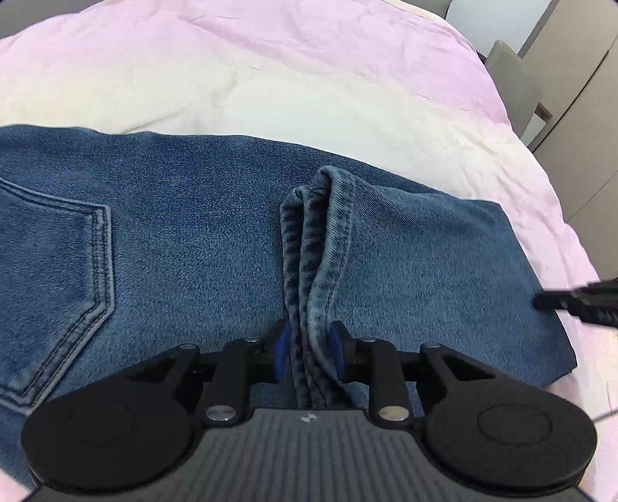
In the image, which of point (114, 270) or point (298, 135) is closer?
point (114, 270)

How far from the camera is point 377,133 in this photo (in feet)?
0.978

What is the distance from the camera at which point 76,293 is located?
0.119m

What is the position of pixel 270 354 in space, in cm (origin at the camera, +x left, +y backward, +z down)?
(1.4, -9.8, 3.6)

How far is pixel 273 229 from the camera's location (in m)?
0.172

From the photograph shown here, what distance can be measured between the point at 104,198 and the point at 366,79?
383 millimetres

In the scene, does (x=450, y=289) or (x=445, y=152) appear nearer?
(x=450, y=289)

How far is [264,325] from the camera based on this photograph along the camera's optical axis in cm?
14.2

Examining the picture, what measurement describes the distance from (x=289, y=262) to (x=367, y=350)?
2.90 inches

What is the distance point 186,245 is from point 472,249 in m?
0.208

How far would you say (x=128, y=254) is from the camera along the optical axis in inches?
5.54

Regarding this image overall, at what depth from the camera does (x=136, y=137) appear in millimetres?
177

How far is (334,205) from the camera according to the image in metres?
0.161

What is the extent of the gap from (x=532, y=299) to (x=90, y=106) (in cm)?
45.5

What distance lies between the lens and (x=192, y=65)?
26.8cm

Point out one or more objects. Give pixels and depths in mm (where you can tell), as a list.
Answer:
- stitched back pocket (51, 270)
- jeans (188, 251): 155 mm

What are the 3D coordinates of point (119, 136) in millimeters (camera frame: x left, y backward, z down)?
(143, -173, -87)
